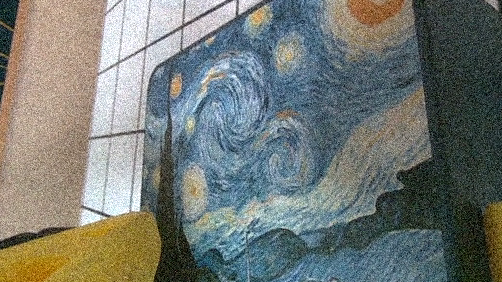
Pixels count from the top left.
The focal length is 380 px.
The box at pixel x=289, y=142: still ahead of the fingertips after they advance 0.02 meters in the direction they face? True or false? true
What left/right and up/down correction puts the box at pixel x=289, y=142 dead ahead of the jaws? 0.008 meters to the left, 0.003 meters up
